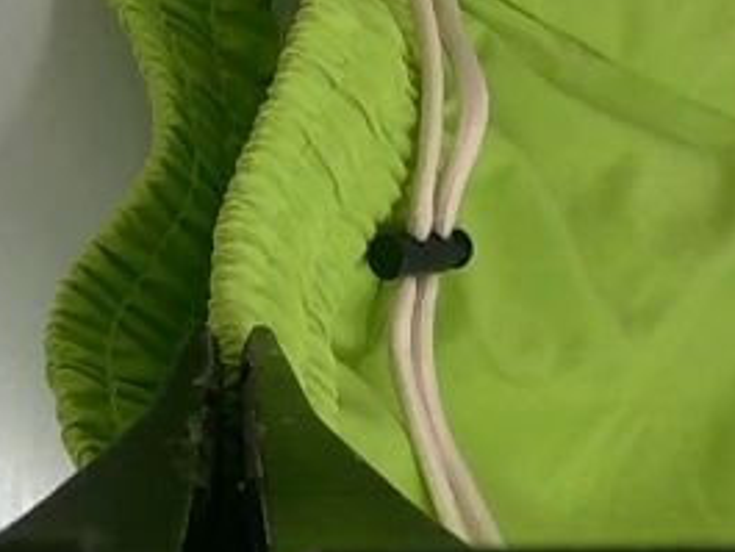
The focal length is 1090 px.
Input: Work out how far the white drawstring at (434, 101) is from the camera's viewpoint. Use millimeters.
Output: 207
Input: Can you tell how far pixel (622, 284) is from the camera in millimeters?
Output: 296
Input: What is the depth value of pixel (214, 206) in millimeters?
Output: 195
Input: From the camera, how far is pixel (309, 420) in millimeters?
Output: 108
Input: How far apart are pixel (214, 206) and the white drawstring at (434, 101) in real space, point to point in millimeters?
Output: 47
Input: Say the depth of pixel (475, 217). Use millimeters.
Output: 262
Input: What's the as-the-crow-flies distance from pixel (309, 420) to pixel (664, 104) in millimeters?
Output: 216
